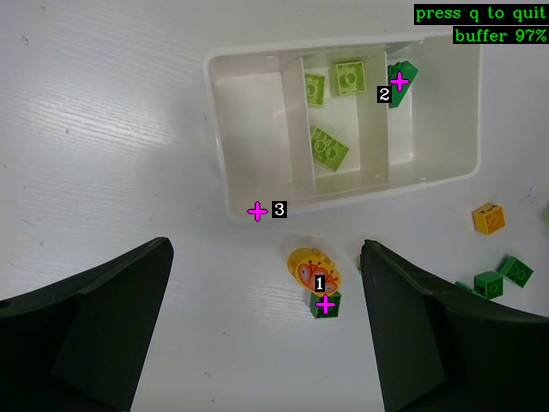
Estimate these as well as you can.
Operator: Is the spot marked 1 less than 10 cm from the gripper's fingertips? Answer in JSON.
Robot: {"estimate": false}
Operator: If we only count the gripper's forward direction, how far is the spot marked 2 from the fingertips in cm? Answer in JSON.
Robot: {"estimate_cm": 26.0}
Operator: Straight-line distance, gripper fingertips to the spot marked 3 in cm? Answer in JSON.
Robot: {"estimate_cm": 15.4}
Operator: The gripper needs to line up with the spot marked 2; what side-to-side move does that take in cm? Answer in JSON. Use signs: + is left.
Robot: {"left_cm": -14.0}
